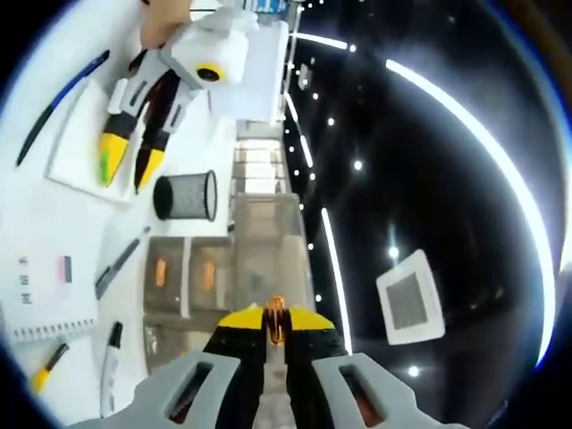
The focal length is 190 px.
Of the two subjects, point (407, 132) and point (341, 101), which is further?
point (341, 101)

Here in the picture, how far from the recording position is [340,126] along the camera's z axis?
333.8 cm

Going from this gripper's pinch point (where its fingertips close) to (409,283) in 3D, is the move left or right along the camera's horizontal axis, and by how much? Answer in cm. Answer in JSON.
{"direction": "right", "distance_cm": 137.8}

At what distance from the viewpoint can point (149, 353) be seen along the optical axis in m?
0.16

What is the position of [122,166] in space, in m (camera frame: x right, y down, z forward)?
(-0.193, -0.067, 0.166)

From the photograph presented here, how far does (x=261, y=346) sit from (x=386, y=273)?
8.001 feet

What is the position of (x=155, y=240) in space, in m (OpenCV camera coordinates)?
(-0.189, 0.030, 0.241)

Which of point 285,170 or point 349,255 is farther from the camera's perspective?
point 285,170

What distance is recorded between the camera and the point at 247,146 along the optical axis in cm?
605.7

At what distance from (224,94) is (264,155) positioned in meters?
5.82

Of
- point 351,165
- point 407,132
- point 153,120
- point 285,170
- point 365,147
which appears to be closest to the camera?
point 153,120

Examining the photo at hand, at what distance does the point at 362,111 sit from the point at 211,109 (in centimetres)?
299.7

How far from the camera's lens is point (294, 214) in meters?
0.17

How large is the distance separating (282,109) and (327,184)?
375.9 centimetres

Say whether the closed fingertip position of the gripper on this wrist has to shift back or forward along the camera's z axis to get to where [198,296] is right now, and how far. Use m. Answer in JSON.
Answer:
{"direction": "forward", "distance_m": 0.092}

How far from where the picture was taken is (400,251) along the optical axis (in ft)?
6.67

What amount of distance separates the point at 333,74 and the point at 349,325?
5.27m

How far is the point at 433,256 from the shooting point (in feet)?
4.98

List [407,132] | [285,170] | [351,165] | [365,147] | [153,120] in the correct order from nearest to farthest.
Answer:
[153,120]
[407,132]
[365,147]
[351,165]
[285,170]

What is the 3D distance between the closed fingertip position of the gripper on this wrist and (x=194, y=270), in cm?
16.7

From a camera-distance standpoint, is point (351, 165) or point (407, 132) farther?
point (351, 165)

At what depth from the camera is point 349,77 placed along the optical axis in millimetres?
2726

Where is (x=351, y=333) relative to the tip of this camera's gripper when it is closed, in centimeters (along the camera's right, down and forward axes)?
(130.6, 202.5, 275.3)

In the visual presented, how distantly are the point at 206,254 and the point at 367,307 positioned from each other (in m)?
3.06

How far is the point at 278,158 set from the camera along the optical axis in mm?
6083

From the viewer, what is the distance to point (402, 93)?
1.68m

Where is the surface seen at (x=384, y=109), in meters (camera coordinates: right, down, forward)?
(1.520, -1.629, 2.102)
